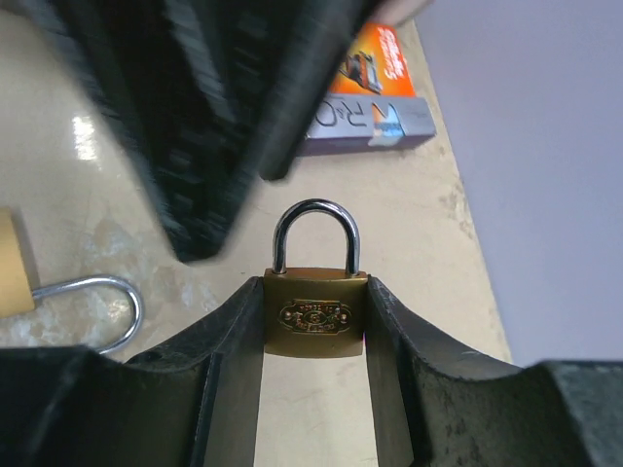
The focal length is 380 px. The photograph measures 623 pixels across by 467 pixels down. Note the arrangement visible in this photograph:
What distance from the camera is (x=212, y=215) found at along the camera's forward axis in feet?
0.284

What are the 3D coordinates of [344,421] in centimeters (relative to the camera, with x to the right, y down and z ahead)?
(2.3, 16.7, 35.0)

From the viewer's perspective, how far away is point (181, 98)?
75mm

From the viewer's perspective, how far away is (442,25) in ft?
1.687

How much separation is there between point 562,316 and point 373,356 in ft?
1.451

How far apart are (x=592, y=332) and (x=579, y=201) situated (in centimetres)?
14.9

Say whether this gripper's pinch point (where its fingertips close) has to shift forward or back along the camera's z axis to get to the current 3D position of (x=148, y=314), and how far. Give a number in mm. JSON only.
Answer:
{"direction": "forward", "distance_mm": 130}

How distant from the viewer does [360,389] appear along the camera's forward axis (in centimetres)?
36.7

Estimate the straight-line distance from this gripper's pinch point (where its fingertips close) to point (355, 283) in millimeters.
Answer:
24

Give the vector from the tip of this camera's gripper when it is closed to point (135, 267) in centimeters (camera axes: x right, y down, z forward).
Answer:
(-13.4, 0.3, 13.2)

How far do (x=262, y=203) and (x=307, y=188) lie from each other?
5.4 cm

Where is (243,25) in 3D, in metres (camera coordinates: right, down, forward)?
(-0.014, -0.039, 0.069)

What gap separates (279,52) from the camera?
71 millimetres

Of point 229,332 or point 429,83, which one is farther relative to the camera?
point 429,83

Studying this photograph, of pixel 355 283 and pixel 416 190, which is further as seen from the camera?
pixel 416 190

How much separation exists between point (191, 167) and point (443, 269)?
42.8 cm

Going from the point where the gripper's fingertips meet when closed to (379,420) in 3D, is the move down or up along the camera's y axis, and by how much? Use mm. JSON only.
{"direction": "down", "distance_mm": 29}

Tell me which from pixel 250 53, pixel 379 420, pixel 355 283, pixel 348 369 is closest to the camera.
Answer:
pixel 250 53

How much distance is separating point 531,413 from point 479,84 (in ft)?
1.754

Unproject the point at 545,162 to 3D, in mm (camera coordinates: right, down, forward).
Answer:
(263, -89, 441)

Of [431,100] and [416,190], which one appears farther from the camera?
[431,100]

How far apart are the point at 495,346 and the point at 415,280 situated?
0.162 m

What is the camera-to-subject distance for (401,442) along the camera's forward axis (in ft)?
0.243

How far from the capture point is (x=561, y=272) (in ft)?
1.466

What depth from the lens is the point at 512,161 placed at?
0.471 metres

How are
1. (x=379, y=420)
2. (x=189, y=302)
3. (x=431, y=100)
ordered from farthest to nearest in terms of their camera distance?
(x=431, y=100) > (x=189, y=302) > (x=379, y=420)

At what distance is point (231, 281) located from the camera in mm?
319
